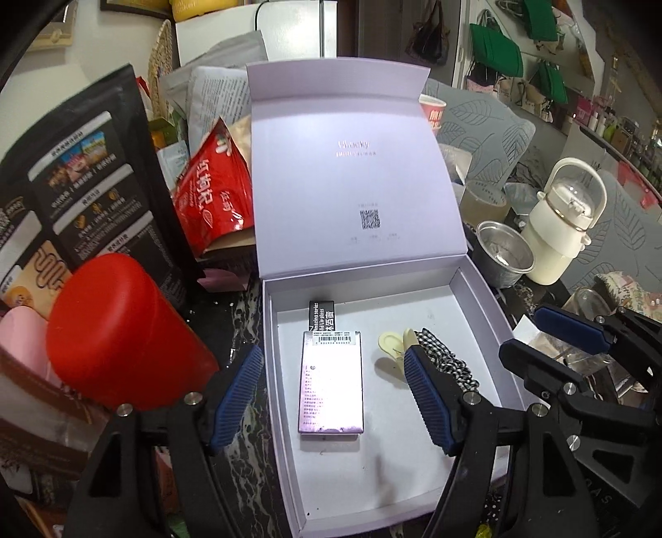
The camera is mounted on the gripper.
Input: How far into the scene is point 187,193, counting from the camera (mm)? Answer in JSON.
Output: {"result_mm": 248}
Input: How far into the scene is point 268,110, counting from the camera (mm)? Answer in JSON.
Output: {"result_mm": 240}
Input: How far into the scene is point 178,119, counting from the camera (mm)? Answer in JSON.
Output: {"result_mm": 319}
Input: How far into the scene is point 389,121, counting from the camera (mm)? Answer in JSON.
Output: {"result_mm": 255}
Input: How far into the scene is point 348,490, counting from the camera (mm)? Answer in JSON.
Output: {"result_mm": 157}
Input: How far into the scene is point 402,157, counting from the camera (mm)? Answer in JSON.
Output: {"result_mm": 251}
